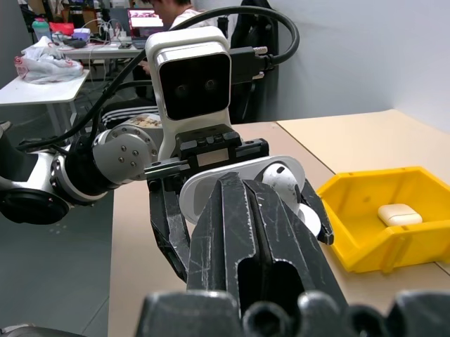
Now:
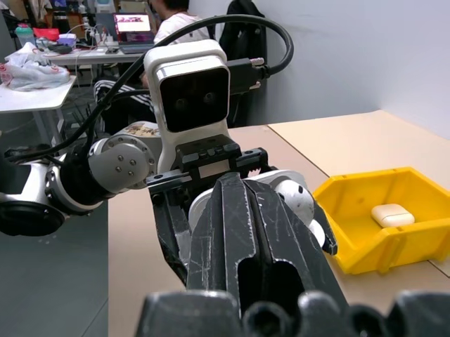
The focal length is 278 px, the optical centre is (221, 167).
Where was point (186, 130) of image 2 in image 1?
[185, 118]
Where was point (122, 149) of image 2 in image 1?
[125, 139]
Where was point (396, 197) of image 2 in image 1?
[405, 197]
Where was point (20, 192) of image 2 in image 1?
[26, 180]
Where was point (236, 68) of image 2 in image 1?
[239, 56]
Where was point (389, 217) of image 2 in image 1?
[396, 217]
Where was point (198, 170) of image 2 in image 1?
[196, 159]
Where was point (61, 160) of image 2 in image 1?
[67, 150]
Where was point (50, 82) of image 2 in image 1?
[64, 75]
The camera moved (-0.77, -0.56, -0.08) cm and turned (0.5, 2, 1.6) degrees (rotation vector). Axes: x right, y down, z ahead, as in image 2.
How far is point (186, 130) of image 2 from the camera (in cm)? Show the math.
Same point in image 1: (185, 118)
Lens distortion: small
Corrected for the turn = (185, 118) rotated by (-0.5, -2, -1.6) degrees = (174, 121)
Parallax in x = 174 - 186 = -12 px
Pixels from centre = 174 - 221 = -47 px
Depth = (focal length × move right - pixels from centre × move ahead) / parallax = (278 × (-0.77) - (-47) × (-0.08)) / (-12) = (-214.06 - 3.76) / (-12) = -217.82 / (-12) = 18.2 cm
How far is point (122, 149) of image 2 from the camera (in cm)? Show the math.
Same point in image 1: (125, 139)
Lens distortion: small
Corrected for the turn = (125, 139) rotated by (-0.5, -2, -1.6) degrees = (113, 144)
Parallax in x = 113 - 122 = -9 px, too small to triangulate
Estimated depth ≈ 24.2 cm
